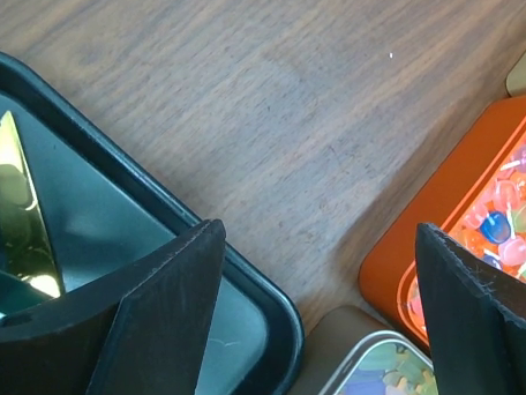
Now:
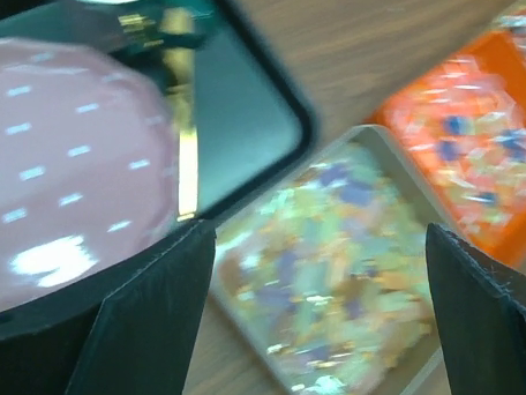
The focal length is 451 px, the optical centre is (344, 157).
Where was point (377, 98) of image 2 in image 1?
[381, 218]
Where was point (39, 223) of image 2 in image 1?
out of view
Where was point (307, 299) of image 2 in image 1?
out of view
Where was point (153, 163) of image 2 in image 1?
out of view
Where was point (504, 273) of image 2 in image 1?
on the gripper
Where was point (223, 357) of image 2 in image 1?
out of view
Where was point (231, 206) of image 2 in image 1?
out of view
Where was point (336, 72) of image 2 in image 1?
[312, 196]
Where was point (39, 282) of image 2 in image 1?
out of view
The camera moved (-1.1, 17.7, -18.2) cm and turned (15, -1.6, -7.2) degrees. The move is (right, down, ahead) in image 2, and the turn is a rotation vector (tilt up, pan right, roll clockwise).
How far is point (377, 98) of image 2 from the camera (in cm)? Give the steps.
In image 1: (381, 218)
Lens distortion: small
Without the rotation = (381, 218) rotated by (-15, 1.6, 7.2) degrees = (381, 351)
Disparity in y = 351 - 98 = 253 px
Pixels from centre = 351 - 157 = 194 px
Depth = (focal length * move down - pixels from centre * move ahead) / disparity = (451 * 17.7 - 194 * (-18.2)) / 253 = (7982.7 - (-3530.8)) / 253 = 11513.5 / 253 = 45.5 cm
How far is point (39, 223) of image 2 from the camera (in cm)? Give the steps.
In image 1: out of view, so can't triangulate
Estimated depth ~ 31.2 cm
